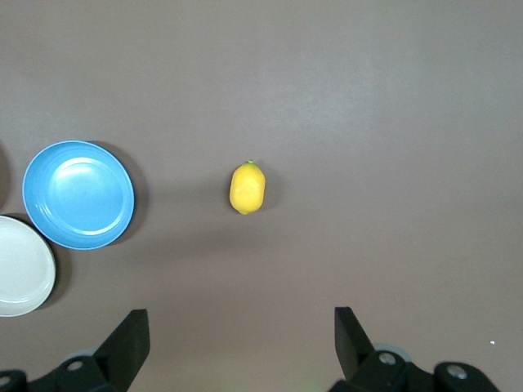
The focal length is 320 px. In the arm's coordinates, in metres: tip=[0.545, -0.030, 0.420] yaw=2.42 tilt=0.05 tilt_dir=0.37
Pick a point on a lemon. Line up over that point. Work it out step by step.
Lemon: pixel (246, 188)
Where the gripper would land: (260, 197)
Offset right in the image: about -0.022 m
Offset up in the image: about 0.016 m
Image right, in the arm's axes = (cos(yaw), sin(yaw)) = (cos(2.42), sin(2.42)) = (-0.751, 0.661)
Image up, in the arm's axes = (-sin(yaw), cos(yaw)) = (-0.661, -0.751)
Move = offset right * image right + offset up * image up = -0.022 * (-0.751, 0.661) + 0.016 * (-0.661, -0.751) = (0.006, -0.027) m
New position = tip + move = (0.545, -0.030) + (0.006, -0.027) = (0.551, -0.057) m
Length of the move = sqrt(0.006^2 + (-0.027)^2) = 0.028 m
Lined up before the move (within 0.02 m)? 0.028 >= 0.02, so no
